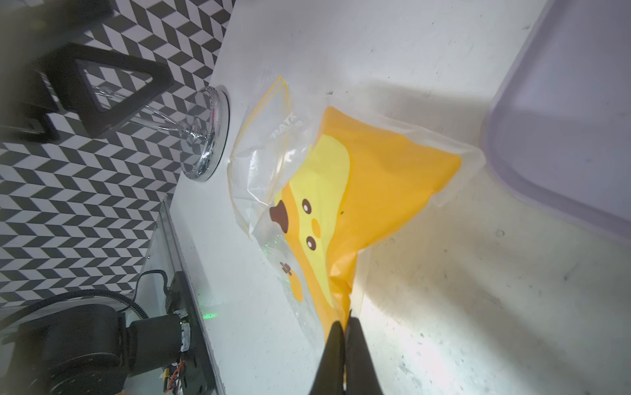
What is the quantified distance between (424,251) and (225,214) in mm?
258

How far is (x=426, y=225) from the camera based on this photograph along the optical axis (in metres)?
0.135

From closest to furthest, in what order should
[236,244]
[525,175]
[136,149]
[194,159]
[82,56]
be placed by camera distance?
[525,175], [82,56], [236,244], [194,159], [136,149]

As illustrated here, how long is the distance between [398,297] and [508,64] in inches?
5.51

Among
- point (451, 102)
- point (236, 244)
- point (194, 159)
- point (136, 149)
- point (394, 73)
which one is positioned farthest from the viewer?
point (136, 149)

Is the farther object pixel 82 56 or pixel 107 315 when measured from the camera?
pixel 107 315

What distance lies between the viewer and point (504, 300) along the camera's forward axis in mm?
105

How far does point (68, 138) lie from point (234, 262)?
37.1 centimetres

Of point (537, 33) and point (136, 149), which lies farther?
point (136, 149)

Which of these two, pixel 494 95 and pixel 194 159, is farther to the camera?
pixel 194 159

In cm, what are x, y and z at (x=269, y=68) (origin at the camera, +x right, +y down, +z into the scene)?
(-5.7, -14.9, 28.3)

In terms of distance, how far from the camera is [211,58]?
443mm

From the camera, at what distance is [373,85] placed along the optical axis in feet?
0.578

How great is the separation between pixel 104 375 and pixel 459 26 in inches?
18.10

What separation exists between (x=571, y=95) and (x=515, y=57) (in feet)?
0.109

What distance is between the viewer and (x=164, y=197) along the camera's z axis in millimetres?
521

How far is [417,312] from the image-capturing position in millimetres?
131

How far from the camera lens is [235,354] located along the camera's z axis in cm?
25.1

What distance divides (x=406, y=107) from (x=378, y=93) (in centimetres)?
2.8

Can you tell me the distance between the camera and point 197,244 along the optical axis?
14.07 inches

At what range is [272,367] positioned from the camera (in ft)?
0.687

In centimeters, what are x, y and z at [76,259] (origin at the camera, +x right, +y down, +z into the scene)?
(-51.5, 12.5, 49.9)

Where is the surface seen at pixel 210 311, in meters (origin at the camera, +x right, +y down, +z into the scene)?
(-0.140, 0.143, 0.299)
